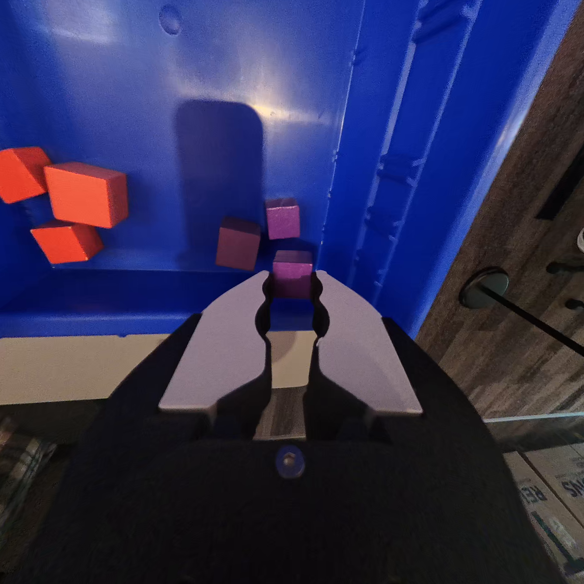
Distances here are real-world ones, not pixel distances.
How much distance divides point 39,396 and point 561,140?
5.128 ft

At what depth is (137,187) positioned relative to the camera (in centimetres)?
14.7

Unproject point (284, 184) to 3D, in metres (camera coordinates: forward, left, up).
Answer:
(0.159, 0.005, 0.069)

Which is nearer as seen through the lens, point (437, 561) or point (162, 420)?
point (437, 561)

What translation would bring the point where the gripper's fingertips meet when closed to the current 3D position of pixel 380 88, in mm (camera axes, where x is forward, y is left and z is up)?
(-32, -40, 83)

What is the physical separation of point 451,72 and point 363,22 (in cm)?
7.8

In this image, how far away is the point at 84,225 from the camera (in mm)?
144

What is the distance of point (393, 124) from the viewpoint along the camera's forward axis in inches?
4.23

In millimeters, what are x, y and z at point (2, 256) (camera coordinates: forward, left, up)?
(132, 156, 19)

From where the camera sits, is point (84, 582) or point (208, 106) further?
point (208, 106)

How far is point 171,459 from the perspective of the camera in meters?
0.05

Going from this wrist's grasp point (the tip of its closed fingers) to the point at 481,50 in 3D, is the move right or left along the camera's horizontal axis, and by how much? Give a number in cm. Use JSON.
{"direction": "right", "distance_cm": 5.5}

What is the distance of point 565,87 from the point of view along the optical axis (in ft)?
2.71

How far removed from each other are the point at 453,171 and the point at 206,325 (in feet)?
0.33

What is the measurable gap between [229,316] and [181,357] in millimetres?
23

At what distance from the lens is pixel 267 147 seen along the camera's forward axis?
146mm

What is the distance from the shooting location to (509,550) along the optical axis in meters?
0.04

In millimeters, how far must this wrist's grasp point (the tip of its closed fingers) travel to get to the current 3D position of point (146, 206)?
101

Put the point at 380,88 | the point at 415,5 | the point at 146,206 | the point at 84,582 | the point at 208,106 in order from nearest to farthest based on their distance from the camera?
the point at 84,582
the point at 415,5
the point at 380,88
the point at 208,106
the point at 146,206

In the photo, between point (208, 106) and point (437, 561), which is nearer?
point (437, 561)

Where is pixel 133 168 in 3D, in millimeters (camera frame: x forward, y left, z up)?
(142, 92, 71)

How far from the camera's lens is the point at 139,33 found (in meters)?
0.11

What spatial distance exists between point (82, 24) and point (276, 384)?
0.28m

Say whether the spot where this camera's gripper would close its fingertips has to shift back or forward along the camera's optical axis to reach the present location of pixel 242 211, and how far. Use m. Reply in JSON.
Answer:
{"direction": "forward", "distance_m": 0.020}

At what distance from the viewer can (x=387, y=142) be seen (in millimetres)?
111

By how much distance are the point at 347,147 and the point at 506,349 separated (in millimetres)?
2024

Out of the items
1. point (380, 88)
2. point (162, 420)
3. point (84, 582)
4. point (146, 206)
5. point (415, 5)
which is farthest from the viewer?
point (146, 206)
